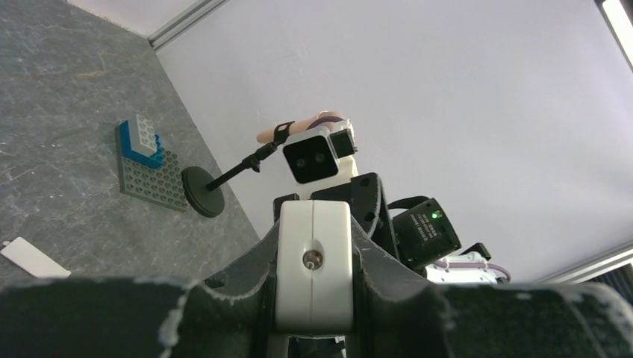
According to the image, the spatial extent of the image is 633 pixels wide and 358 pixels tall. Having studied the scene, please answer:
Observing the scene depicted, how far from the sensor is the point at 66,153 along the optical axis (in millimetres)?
419

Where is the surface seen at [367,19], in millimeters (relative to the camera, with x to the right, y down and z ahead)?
(111, -384, 771)

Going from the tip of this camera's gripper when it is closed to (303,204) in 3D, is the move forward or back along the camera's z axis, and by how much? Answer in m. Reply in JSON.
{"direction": "back", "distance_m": 0.059}

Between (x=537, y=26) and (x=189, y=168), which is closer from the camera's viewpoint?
(x=189, y=168)

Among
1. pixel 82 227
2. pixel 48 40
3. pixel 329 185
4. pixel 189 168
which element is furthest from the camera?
pixel 189 168

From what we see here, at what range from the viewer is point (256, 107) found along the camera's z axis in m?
0.833

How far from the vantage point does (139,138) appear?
497mm

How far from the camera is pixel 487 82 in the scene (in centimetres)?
74.8

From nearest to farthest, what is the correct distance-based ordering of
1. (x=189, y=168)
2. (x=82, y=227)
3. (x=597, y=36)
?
(x=82, y=227) < (x=189, y=168) < (x=597, y=36)

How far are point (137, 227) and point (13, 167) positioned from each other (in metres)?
0.161

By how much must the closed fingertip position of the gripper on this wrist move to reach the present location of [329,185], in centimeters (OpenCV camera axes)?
(0.9, -1.4, 13.5)

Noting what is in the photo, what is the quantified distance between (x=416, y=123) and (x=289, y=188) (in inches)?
14.12

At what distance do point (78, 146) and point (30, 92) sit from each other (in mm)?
84

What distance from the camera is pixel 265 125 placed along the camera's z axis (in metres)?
0.835

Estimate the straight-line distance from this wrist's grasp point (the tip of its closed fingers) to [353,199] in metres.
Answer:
0.093

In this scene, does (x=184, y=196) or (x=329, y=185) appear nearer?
(x=329, y=185)

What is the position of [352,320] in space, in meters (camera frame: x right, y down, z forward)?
(0.007, 0.032, 0.072)

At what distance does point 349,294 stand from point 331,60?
785 millimetres

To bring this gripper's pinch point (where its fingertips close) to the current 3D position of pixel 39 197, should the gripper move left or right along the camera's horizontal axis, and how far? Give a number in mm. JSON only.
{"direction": "left", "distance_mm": 317}

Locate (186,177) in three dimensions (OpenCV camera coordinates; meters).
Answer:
(-0.259, -0.002, 0.619)

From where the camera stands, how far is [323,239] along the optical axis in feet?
0.277

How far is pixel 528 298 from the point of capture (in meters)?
0.034

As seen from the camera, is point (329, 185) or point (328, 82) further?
point (328, 82)

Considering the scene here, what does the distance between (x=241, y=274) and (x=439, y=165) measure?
772 mm

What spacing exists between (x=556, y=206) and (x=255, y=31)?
33.55 inches

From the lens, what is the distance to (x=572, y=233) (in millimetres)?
761

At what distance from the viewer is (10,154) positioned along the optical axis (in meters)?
0.355
